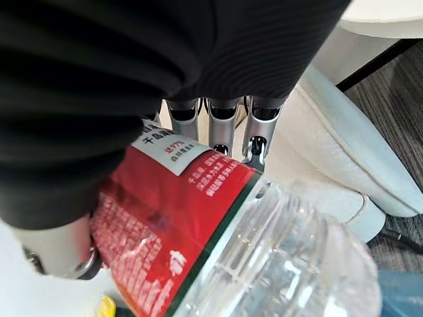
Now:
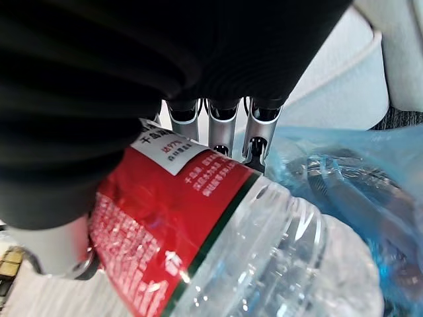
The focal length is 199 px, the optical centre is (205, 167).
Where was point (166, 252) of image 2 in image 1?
moved
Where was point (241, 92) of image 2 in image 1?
on the gripper
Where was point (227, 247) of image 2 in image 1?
moved
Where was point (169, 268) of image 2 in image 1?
moved
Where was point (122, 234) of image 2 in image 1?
moved
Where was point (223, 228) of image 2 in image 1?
moved
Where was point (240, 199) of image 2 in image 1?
moved
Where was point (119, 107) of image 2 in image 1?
on the gripper
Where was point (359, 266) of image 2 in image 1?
on the gripper
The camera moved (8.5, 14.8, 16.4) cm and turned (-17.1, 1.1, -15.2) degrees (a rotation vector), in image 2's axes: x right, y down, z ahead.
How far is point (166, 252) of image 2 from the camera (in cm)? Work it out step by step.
In image 1: it moved, so can't triangulate
Depth by eye ≈ 7.0 cm
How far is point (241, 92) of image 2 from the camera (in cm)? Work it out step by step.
In image 1: it moves with the camera, so can't triangulate
Depth by eye ≈ 8.0 cm
